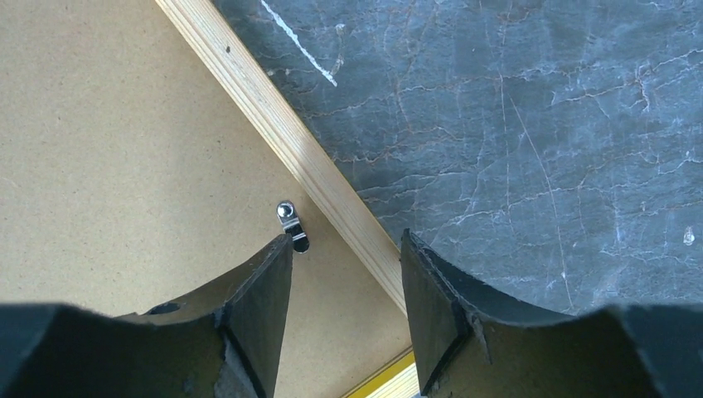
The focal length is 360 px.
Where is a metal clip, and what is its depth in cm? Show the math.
Location: (286, 213)
Edge pixels: (281, 202), (304, 252)
Apparent size = √((304 − 281)² + (252 − 202)²) = 55 px
Physical size ≈ 2.4 cm
Depth = focal length × physical size ÷ apparent size = 360 × 2.4 ÷ 55 = 15.7 cm
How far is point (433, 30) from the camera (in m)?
0.153
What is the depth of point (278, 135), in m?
0.139
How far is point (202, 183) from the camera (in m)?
0.151
